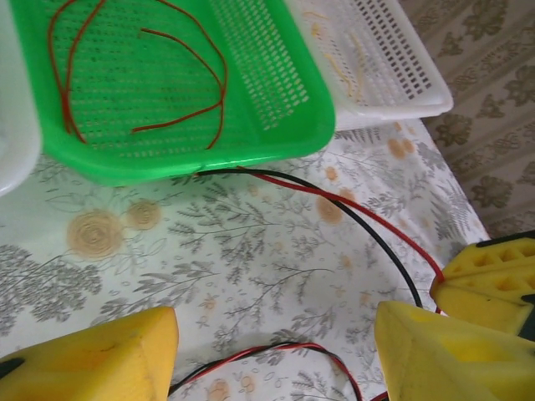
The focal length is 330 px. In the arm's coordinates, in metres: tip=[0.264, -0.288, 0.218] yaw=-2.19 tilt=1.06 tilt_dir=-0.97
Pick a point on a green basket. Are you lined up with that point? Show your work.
Green basket: at (136, 78)
Spot straight below the gripper: (139, 358)
Gap right in the picture ≈ -0.053 m
Gap up in the picture ≈ 0.258 m
Picture right, in the arm's axes = (cos(yaw), sin(yaw)) = (cos(-2.19), sin(-2.19)) = (-0.580, -0.814)
Picture up, in the arm's axes = (-sin(yaw), cos(yaw)) = (0.814, -0.580)
Move = gap right × picture right + gap up × picture up = -0.053 × (-0.580, -0.814) + 0.258 × (0.814, -0.580) = (0.241, -0.106) m
New position = tip + move = (0.264, -0.288) + (0.241, -0.106) = (0.505, -0.394) m
Distance to move = √(0.241² + (-0.106)²) = 0.263 m
Lined up (within 0.02 m)? 0.263 ≥ 0.02, so no
